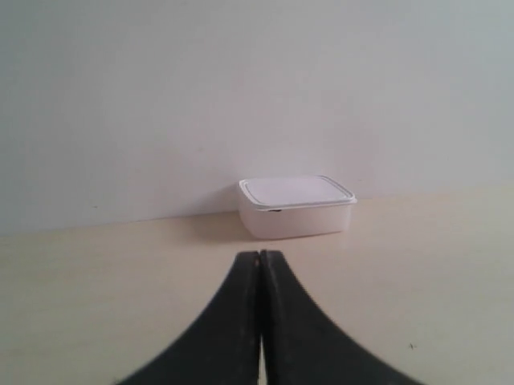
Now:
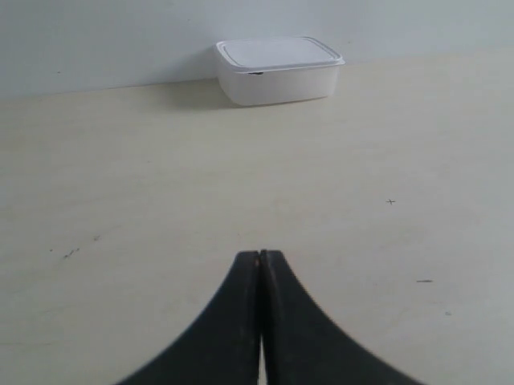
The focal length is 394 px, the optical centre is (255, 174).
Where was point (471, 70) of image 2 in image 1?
[480, 208]
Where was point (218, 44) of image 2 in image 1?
[240, 182]
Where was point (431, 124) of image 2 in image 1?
[446, 263]
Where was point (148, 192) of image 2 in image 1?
[169, 332]
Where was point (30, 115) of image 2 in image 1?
[64, 247]
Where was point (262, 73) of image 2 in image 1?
[280, 210]
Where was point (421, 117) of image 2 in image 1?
[435, 255]
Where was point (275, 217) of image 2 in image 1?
hidden
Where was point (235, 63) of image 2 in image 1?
[256, 201]
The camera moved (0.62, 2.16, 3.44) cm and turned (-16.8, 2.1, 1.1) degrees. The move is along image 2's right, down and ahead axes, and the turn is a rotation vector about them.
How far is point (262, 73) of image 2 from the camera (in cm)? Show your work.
In image 1: (280, 210)
Lens distortion: small
Corrected for the turn = (280, 210) rotated by (16.8, -2.1, -1.1) degrees = (265, 93)
Shift in y = 93 - 73 = 20 px
Pixels from centre = 93 - 174 = -81 px
Depth = (focal length × move down - pixels from centre × move ahead) / shift = (394 × 2.16 - (-81) × 3.44) / 20 = (851.04 - (-278.64)) / 20 = 1129.68 / 20 = 56.5 cm
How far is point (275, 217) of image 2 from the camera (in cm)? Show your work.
In image 1: hidden, so can't triangulate
Depth ≈ 39.4 cm
